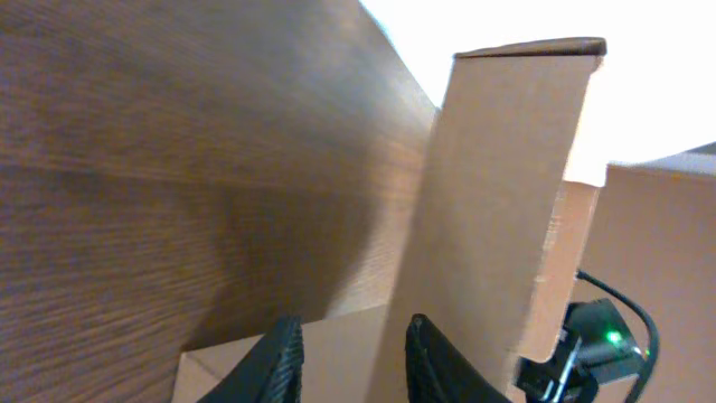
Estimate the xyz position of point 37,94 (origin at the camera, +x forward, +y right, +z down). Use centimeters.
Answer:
(10.7, -9.6, -3.2)

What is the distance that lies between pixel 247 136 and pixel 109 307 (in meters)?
0.099

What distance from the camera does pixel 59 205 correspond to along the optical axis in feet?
0.383

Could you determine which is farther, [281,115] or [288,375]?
[281,115]

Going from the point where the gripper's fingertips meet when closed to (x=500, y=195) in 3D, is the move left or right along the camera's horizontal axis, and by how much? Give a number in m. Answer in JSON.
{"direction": "right", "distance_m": 0.042}

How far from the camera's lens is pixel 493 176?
0.107 metres

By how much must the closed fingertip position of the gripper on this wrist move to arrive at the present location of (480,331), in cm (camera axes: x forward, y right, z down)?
(1.0, 3.6, 0.4)

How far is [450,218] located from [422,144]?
0.421 metres

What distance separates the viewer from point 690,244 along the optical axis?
0.754 meters

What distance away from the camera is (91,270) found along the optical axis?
12.9 centimetres

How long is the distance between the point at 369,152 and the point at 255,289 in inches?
7.09

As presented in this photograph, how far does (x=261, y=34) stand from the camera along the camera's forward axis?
0.188 m

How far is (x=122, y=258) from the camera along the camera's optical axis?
0.139 meters

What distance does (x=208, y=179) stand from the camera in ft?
0.564

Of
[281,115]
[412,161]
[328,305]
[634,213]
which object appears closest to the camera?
[281,115]

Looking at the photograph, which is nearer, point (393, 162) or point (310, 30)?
point (310, 30)

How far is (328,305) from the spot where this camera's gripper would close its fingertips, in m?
0.234

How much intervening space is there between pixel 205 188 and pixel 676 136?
62.8 cm

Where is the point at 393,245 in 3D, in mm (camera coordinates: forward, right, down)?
(475, 44, 56)

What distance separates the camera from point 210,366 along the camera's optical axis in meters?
0.173

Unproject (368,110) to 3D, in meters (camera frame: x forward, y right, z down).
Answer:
(0.330, 0.008, -0.084)

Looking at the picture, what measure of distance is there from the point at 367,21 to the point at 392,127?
12.1 centimetres

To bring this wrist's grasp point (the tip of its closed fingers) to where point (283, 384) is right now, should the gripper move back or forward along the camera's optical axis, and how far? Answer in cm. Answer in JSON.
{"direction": "back", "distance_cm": 2.1}

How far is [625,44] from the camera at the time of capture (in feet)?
0.918

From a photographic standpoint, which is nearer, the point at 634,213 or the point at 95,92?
the point at 95,92

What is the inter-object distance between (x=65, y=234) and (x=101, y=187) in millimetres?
19

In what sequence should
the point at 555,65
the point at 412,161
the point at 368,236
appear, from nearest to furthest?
1. the point at 555,65
2. the point at 368,236
3. the point at 412,161
